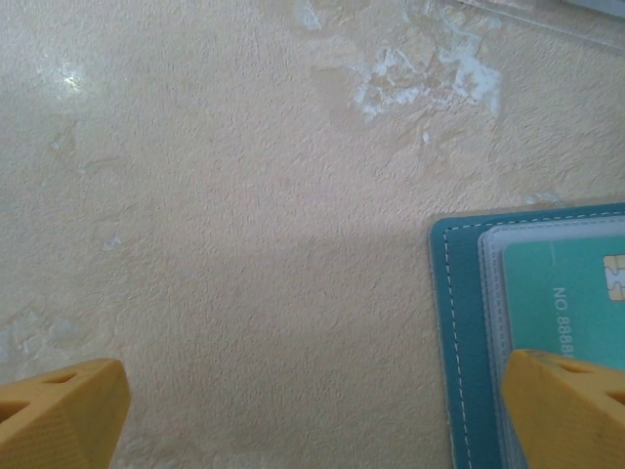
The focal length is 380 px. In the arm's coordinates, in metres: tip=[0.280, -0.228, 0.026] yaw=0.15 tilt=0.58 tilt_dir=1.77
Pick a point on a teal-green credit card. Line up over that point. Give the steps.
Teal-green credit card: at (564, 283)
Where the gripper would land: (313, 361)
Gap right in the image ≈ 0.063 m
Gap up in the image ≈ 0.021 m
Image right, in the arm's axes = (cos(yaw), sin(yaw)) = (cos(0.15), sin(0.15)) = (0.989, 0.149)
Image up, in the arm's axes = (-sin(yaw), cos(yaw)) = (-0.149, 0.989)
Move = gap right * image right + gap up * image up = 0.063 * (0.989, 0.149) + 0.021 * (-0.149, 0.989) = (0.059, 0.030) m
Goal = tip + move = (0.280, -0.228) + (0.059, 0.030) = (0.339, -0.198) m
Distance to move = sqrt(0.059^2 + 0.030^2) = 0.066 m
Lined up before moving (within 0.02 m)? 0.066 >= 0.02, so no
